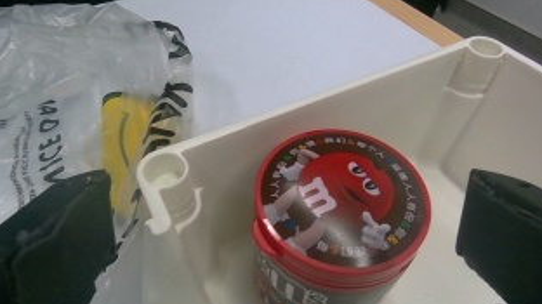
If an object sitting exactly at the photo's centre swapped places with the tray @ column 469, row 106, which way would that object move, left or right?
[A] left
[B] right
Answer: [B]
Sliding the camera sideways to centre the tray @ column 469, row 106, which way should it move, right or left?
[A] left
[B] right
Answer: [B]
